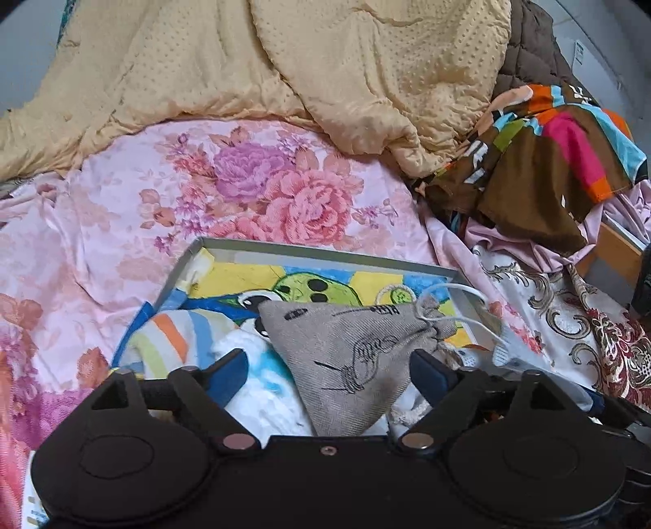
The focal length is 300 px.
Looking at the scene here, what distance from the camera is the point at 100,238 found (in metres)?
0.293

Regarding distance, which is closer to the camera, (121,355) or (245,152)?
(121,355)

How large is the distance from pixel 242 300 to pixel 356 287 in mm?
135

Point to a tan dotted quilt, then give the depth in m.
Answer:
(325, 68), 0.543 m

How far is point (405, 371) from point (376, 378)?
0.023 m

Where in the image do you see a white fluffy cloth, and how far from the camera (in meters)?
[260,391], 0.146 meters

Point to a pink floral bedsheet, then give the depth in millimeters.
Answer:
(122, 227), 321 millimeters

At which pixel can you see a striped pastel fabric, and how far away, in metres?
[170,342], 0.162 metres

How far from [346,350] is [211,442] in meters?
0.123

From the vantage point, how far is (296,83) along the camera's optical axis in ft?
1.608

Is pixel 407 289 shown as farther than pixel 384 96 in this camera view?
No

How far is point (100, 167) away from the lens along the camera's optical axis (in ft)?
1.160

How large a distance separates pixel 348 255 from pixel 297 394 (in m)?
0.240

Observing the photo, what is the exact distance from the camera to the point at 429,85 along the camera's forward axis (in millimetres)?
543

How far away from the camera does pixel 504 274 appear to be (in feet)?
1.356

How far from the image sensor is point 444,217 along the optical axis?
20.19 inches

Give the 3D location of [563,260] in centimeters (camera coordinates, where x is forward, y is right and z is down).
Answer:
(36.5, 36.0, -3.1)

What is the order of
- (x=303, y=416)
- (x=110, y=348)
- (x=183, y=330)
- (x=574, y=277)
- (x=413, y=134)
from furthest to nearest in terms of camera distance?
1. (x=413, y=134)
2. (x=574, y=277)
3. (x=110, y=348)
4. (x=183, y=330)
5. (x=303, y=416)

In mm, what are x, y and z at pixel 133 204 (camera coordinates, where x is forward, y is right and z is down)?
(345, -268, -104)

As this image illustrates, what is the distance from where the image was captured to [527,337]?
1.016 feet

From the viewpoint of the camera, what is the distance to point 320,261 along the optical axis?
0.374 metres
